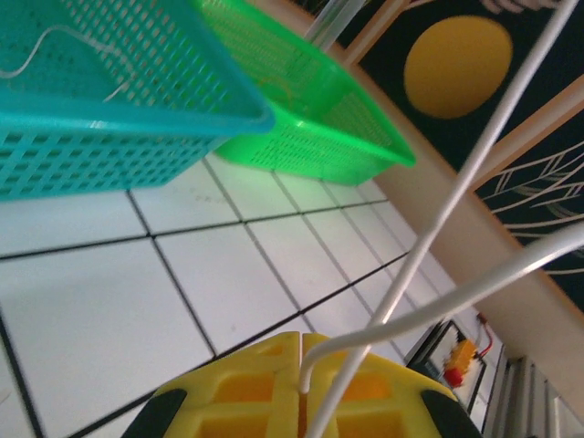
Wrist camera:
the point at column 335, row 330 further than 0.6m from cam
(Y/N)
N.
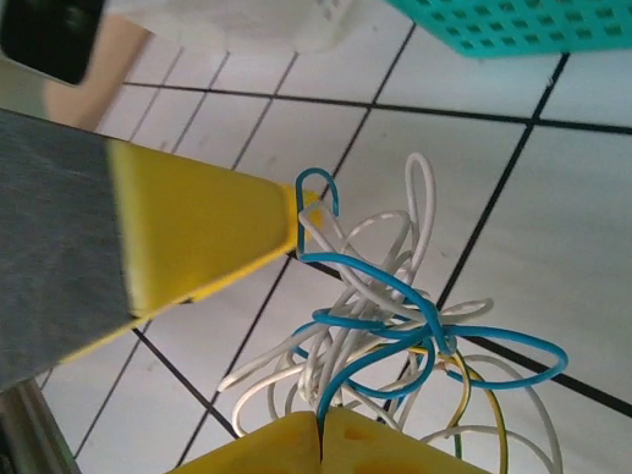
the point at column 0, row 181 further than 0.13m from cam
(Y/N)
N.
